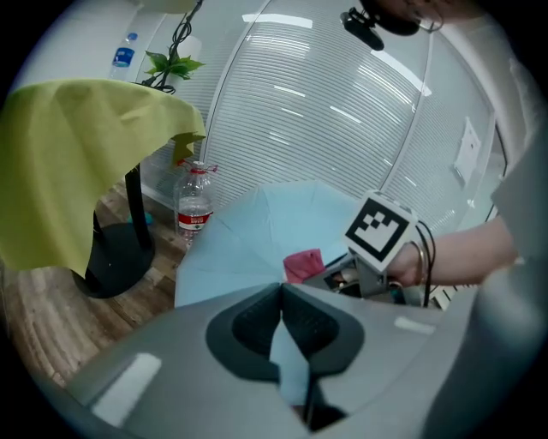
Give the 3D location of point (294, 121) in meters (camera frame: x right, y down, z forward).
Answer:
(0.098, -0.532, 0.601)

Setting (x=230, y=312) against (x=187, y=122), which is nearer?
(x=230, y=312)

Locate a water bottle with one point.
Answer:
(194, 206)

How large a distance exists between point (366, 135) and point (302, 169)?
421 millimetres

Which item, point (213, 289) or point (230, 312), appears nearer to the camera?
point (230, 312)

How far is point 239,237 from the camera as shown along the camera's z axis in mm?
369

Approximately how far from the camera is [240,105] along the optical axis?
590 millimetres

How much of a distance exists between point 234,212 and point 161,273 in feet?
1.95

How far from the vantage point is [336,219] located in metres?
0.38

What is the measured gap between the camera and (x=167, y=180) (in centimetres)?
87.0

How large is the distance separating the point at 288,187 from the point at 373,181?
586mm

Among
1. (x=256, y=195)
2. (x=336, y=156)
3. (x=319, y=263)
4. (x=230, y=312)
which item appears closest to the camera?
(x=230, y=312)

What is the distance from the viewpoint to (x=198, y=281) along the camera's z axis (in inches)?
12.86

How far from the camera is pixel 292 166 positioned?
0.71m

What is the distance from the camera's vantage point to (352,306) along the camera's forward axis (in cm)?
6.0

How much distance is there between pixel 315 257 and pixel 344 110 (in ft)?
2.57

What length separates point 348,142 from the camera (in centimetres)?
60.2

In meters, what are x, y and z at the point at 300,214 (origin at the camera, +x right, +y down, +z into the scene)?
(0.073, -0.013, 0.386)
